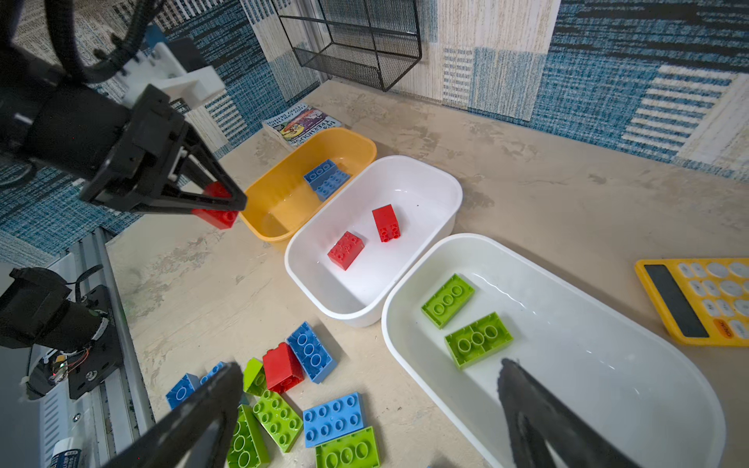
If a wiper moved leftward across the whole photo, which would it pass later, the lime green studded plastic brick at [485, 337] or the lime green lego at [352, 451]? -> the lime green lego
If the gripper swept sideways toward the lime green studded plastic brick at [485, 337], which of its sides, right or left, would the gripper reach first, as seen from the camera? -> left
